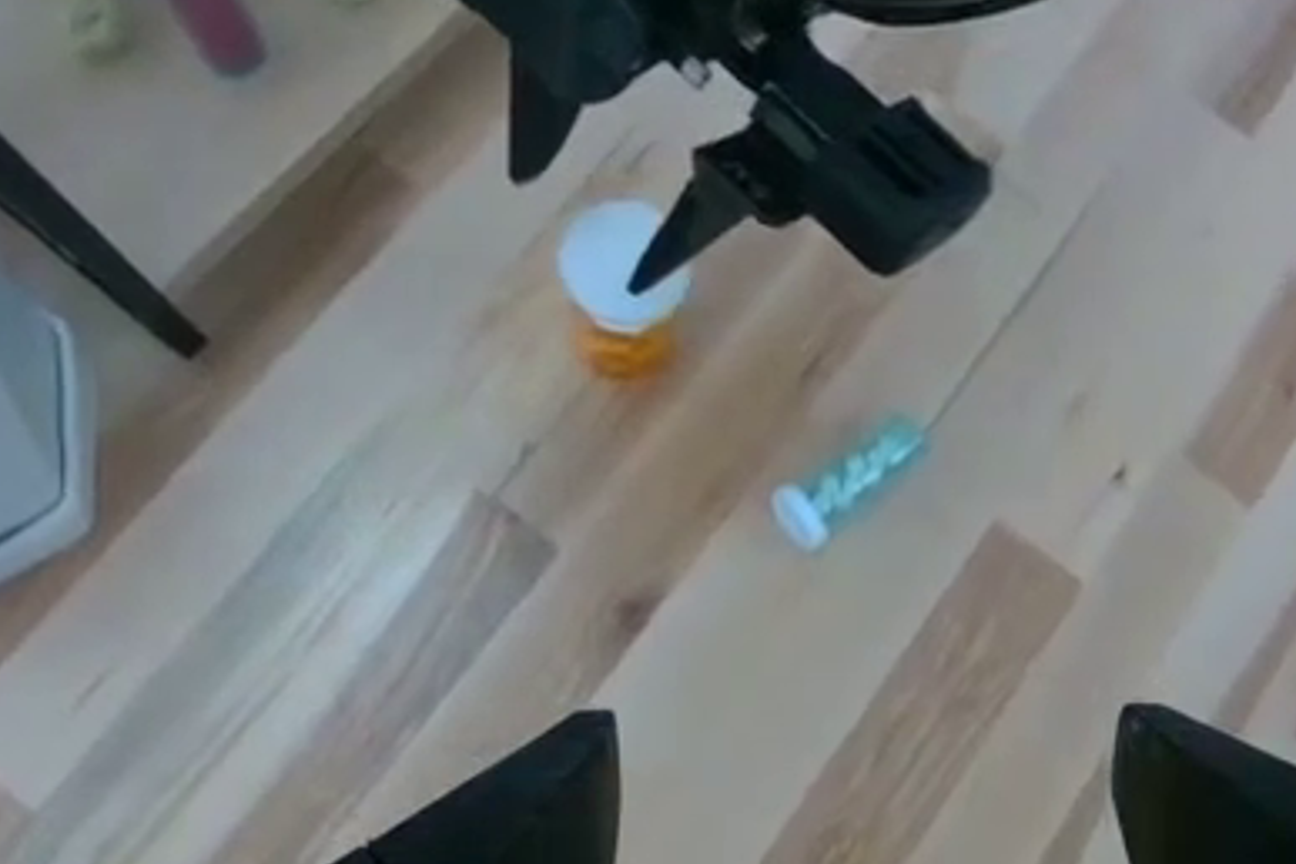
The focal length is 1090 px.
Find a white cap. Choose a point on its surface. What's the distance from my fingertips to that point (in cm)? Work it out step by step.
Where the fingertips would meet: pixel (868, 759), depth: about 11.0 cm
White cap: pixel (611, 229), depth: about 37.5 cm
Forward = object depth - fingertip depth = 37.5 - 11.0 = 26.5 cm
Right of the fingertips: about -6.4 cm
Down from the fingertips: about -13.7 cm
Total distance = sqrt(forward^2 + right^2 + down^2) = sqrt(26.5^2 + (-6.4)^2 + (-13.7)^2) = 30.5 cm
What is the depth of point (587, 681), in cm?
41.2
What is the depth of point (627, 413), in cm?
43.4
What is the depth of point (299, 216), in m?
0.430
